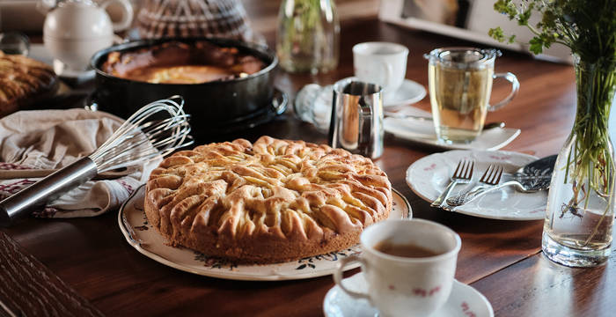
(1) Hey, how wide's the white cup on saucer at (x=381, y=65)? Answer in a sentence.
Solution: Edge to edge, the white cup on saucer at (x=381, y=65) spans 7 centimeters.
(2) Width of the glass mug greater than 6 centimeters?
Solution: Yes.
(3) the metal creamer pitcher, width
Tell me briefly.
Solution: For the metal creamer pitcher, the width is 7 centimeters.
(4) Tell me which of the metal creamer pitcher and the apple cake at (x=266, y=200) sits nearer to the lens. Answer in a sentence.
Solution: Checking the metal creamer pitcher against the apple cake at (x=266, y=200), the one with less depth is the apple cake.
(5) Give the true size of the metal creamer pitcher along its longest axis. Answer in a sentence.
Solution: The longest visible dimension of the metal creamer pitcher is 10 centimeters.
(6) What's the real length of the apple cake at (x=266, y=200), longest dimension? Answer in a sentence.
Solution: Tip to tip, the apple cake at (x=266, y=200) measures about 26 centimeters.
